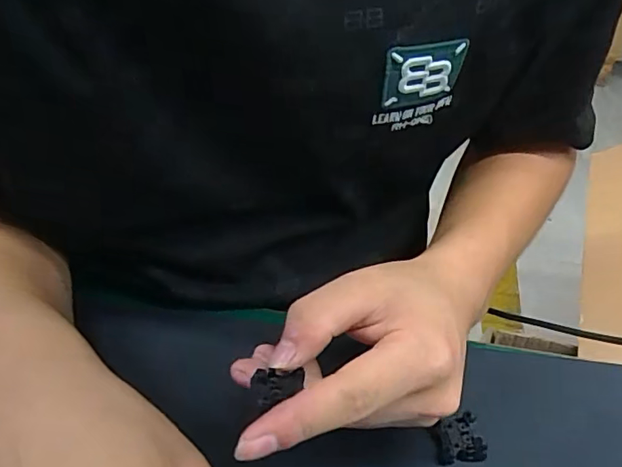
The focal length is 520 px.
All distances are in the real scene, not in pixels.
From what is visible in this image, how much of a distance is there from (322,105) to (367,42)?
3.6cm

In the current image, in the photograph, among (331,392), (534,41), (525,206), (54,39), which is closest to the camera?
(331,392)

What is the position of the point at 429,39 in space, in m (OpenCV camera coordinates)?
(0.057, -0.093, 0.251)

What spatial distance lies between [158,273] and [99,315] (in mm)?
41

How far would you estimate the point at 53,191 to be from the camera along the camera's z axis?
286 millimetres

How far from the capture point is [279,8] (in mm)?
227

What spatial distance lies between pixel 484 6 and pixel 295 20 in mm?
93

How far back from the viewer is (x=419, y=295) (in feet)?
0.74

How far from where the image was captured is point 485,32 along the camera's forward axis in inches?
10.32

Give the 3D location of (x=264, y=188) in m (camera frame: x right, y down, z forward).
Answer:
(-0.027, -0.026, 0.310)

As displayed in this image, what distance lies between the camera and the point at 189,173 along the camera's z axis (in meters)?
0.29

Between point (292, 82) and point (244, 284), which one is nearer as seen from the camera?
point (292, 82)

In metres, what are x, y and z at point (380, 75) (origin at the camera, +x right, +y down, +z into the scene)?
(0.034, -0.076, 0.257)

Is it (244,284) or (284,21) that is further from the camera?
(244,284)

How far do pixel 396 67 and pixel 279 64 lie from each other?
0.187 feet

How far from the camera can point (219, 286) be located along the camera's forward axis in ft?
1.14

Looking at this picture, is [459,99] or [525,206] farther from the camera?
[525,206]

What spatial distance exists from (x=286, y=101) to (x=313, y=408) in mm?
146

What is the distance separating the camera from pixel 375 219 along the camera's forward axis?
14.26 inches

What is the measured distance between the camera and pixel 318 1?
23.0 centimetres

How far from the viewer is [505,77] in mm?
291

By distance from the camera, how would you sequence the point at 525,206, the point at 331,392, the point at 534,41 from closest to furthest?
the point at 331,392, the point at 534,41, the point at 525,206
